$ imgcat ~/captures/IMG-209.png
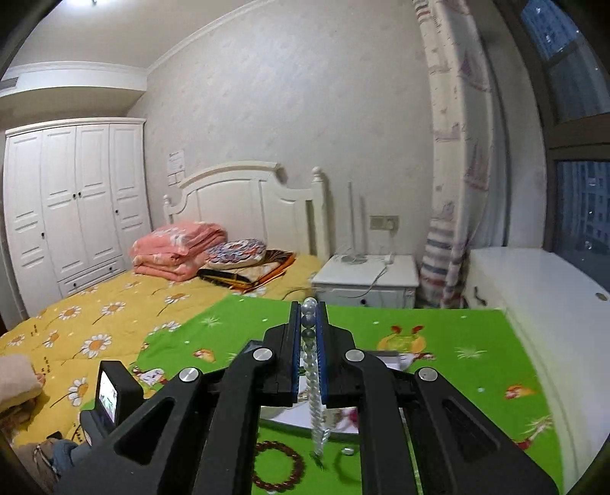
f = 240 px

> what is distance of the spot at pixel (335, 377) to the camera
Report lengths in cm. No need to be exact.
around 7 cm
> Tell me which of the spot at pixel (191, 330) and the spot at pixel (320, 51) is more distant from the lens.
the spot at pixel (320, 51)
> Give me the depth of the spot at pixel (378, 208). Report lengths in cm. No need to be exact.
around 136 cm
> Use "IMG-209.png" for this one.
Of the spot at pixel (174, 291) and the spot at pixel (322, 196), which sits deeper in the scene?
the spot at pixel (322, 196)
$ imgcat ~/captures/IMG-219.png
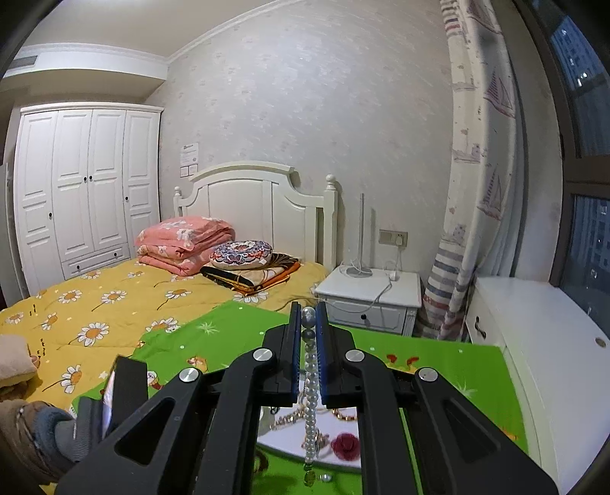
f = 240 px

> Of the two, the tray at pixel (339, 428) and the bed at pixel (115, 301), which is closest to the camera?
the tray
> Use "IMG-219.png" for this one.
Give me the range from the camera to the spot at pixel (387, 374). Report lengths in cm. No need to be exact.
around 6 cm
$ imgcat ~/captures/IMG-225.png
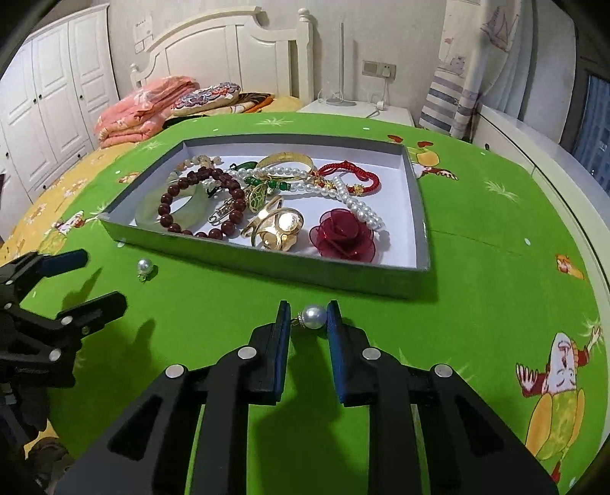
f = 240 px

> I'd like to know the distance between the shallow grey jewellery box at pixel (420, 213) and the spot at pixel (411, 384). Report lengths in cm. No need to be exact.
around 12 cm
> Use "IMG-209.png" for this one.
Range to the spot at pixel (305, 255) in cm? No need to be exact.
around 153 cm
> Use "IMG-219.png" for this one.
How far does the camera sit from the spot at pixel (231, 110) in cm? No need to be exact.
around 158 cm
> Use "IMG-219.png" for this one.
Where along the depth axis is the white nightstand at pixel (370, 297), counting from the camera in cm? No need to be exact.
around 106 cm
